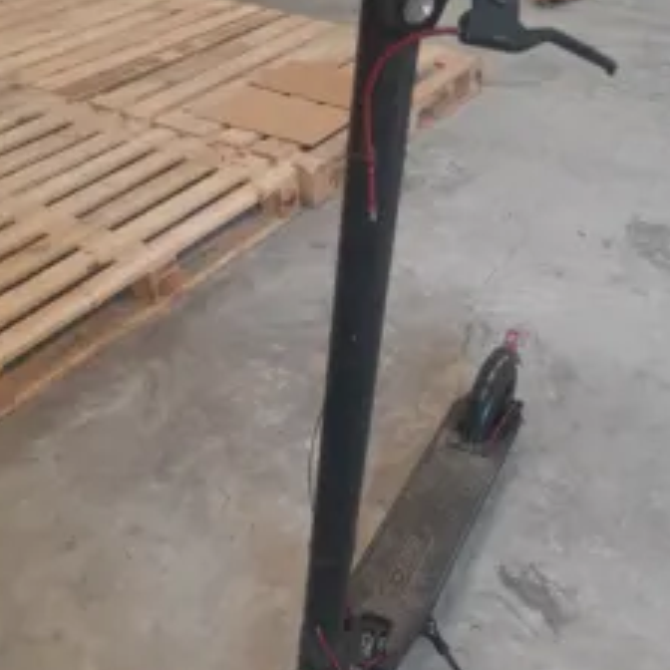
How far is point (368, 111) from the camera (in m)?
0.659
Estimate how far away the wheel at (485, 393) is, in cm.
174.6
